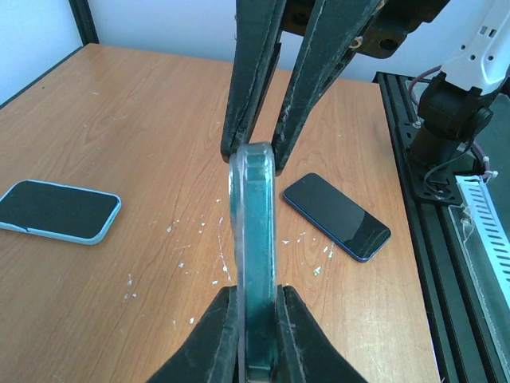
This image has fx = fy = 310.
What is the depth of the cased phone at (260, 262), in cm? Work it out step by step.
Actual size ≈ 1.0 cm
Opposite edges: (236, 263), (275, 262)
Apparent size = √((275 − 236)² + (263 − 262)²) = 39 px
Depth = focal length × actual size / apparent size = 310 × 1.0 / 39 = 7.9 cm
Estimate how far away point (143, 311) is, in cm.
33.1
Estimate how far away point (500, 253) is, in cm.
40.6
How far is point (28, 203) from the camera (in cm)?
40.3
